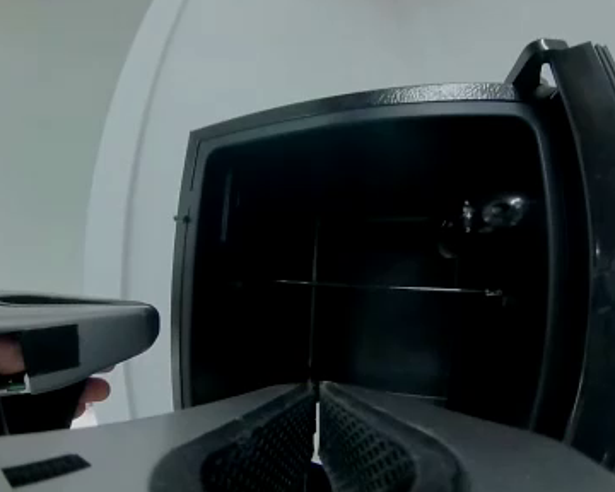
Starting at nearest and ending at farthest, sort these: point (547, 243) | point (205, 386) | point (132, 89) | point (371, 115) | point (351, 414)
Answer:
point (351, 414), point (547, 243), point (371, 115), point (205, 386), point (132, 89)

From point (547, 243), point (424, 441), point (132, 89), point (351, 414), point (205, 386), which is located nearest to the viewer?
point (424, 441)

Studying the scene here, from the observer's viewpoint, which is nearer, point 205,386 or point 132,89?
point 205,386

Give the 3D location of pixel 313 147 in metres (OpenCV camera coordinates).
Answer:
(0.006, -0.103, 0.260)

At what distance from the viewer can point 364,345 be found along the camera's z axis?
0.484 metres

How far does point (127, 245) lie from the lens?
22.22 inches

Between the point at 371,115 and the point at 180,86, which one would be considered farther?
the point at 180,86

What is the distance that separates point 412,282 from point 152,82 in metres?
0.870

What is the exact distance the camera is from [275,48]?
31.67 inches

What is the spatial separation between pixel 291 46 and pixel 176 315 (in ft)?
3.123

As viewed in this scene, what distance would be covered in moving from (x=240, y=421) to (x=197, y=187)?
26.4 centimetres

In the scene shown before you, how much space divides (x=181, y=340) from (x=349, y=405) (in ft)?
0.751

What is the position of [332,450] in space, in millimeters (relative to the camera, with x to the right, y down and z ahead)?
(10, 84, 89)

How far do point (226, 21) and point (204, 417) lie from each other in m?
1.164

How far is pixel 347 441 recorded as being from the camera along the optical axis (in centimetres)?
8.1

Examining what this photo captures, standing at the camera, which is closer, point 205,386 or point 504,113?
point 504,113

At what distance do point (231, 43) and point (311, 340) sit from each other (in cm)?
98.9

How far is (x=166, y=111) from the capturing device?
64.1 cm

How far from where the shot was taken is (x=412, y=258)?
1.535ft

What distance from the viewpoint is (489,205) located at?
209mm

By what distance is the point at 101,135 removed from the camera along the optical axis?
0.553 metres

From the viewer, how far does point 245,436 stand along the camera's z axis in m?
0.065

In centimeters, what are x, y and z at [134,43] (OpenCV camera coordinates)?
(-54.4, -63.6, 60.2)
